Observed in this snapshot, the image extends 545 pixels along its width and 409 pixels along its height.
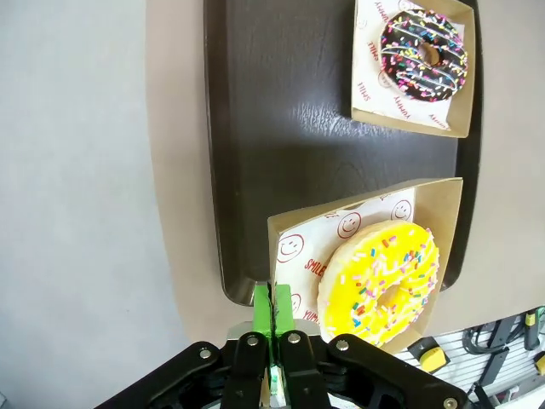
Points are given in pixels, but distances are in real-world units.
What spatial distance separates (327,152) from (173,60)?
0.186m

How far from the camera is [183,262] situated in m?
0.353

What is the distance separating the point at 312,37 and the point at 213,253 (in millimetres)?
258

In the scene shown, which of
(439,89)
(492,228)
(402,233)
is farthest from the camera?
(492,228)

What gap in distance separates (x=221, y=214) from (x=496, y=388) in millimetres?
1023

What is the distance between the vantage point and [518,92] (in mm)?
278

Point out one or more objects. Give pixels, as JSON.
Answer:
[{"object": "yellow donut", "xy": [375, 256]}]

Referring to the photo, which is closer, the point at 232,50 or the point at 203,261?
the point at 232,50

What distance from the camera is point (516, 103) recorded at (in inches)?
11.14

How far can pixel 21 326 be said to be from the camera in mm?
1214

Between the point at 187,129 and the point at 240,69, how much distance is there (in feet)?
0.268

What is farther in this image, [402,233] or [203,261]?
[203,261]

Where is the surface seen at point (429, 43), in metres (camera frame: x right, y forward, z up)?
(0.150, 0.235, 0.157)

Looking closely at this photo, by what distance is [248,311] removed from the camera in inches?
14.66

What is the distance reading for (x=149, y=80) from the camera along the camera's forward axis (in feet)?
0.945

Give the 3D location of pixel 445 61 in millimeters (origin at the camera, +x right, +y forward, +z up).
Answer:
(165, 234, 138)

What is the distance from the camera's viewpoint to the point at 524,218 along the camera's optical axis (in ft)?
1.087

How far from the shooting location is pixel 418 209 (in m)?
0.186
